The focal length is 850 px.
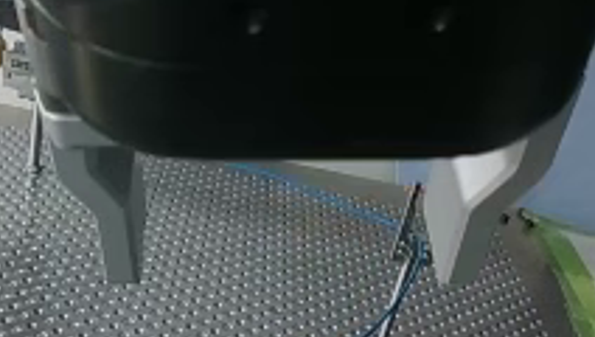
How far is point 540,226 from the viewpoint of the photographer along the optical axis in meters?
1.030

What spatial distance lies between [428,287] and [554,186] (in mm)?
483

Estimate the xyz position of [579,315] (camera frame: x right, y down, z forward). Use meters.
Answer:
(0.273, 0.144, 0.849)

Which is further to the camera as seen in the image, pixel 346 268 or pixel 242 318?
pixel 346 268

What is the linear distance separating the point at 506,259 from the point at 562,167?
38.2 cm

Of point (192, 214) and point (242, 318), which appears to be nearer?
point (242, 318)

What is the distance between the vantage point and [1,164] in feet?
2.816

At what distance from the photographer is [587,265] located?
962mm

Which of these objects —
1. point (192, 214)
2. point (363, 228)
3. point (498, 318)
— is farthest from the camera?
point (363, 228)

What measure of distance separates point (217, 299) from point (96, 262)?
0.363 feet

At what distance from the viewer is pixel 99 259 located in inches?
28.88

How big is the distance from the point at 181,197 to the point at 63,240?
0.161 m

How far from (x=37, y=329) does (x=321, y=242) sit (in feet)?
1.082

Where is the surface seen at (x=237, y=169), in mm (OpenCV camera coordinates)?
(-69, 1, 982)

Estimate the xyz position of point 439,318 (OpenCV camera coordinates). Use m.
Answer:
(0.128, 0.136, 0.778)

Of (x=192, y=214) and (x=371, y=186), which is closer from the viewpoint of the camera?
(x=192, y=214)

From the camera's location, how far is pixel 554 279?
910mm

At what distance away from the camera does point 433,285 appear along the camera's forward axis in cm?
83.4

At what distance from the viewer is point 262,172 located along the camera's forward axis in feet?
3.243

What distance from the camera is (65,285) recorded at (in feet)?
2.252

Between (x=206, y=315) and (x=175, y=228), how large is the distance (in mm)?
144

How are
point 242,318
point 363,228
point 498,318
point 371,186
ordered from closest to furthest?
point 242,318
point 498,318
point 363,228
point 371,186

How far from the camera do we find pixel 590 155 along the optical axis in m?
1.272
